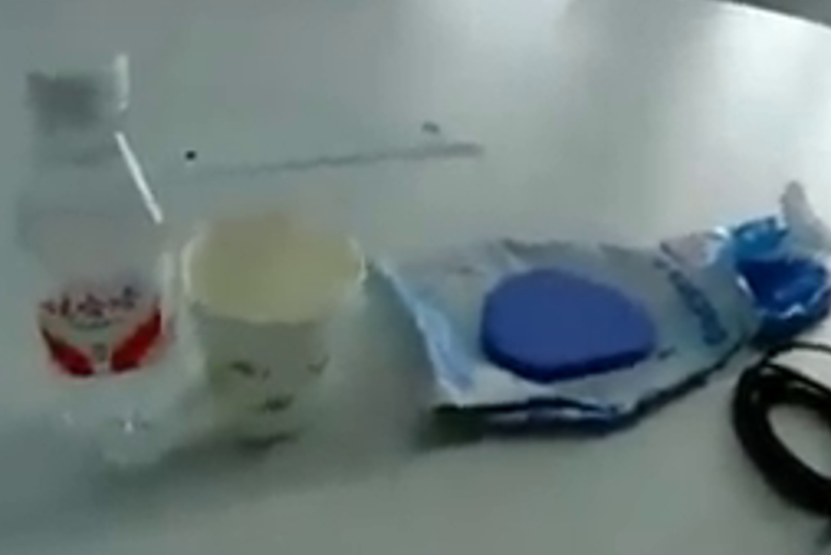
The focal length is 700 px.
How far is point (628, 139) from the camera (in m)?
0.564
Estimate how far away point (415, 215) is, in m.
0.441
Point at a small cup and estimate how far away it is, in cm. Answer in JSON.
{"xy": [274, 280], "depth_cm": 27.7}
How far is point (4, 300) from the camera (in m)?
0.337
